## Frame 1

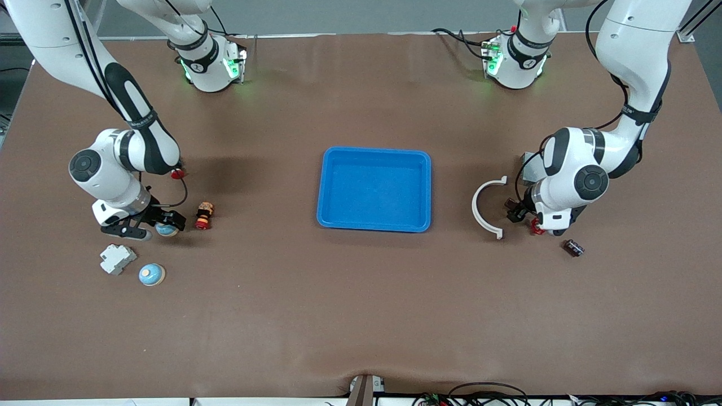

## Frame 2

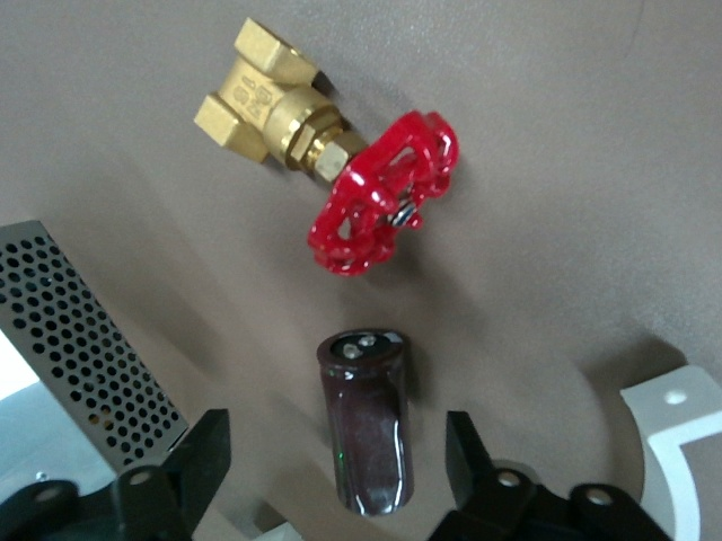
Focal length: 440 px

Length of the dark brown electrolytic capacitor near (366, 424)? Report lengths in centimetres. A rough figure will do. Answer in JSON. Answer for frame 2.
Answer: {"answer_cm": 7}
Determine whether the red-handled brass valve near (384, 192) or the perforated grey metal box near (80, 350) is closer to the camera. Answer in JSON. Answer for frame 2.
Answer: {"answer": "red-handled brass valve"}
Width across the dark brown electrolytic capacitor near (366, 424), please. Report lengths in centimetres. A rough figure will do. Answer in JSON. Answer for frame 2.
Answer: {"answer_cm": 3}
